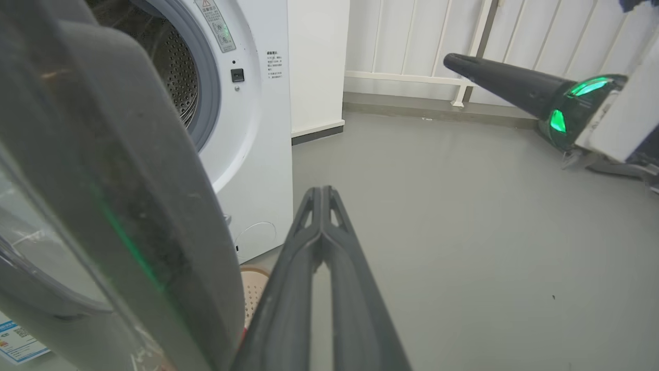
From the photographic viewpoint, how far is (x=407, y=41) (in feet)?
5.292

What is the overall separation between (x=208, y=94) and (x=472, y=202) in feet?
3.034

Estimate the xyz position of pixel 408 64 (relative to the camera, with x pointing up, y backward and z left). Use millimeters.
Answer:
(814, -1703, -527)

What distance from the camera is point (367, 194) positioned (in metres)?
0.965

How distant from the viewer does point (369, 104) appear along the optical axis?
1.733 metres

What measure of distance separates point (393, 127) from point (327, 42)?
1.958 ft

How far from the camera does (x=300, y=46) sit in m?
1.081

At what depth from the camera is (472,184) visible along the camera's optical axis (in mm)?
1048

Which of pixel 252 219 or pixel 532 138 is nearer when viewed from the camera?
pixel 252 219

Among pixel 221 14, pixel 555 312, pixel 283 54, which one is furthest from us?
pixel 555 312

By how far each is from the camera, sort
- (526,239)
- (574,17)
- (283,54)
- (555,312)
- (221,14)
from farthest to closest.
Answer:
(574,17) > (526,239) > (555,312) > (283,54) > (221,14)

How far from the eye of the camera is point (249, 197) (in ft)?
1.887

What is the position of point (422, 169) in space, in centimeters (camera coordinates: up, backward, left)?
(7.0, -113.0, -40.7)

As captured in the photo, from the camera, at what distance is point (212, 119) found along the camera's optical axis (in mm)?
459

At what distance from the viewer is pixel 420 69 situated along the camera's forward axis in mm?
1694

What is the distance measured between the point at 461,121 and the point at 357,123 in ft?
2.296

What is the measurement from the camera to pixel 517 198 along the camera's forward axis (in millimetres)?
976

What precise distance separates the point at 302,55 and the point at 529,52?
1.377m

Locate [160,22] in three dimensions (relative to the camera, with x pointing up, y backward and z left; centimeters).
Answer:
(24.7, -36.7, 25.7)

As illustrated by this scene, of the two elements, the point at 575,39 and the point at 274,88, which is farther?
the point at 575,39

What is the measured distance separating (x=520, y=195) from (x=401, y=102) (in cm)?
100.8

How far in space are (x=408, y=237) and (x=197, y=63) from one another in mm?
700
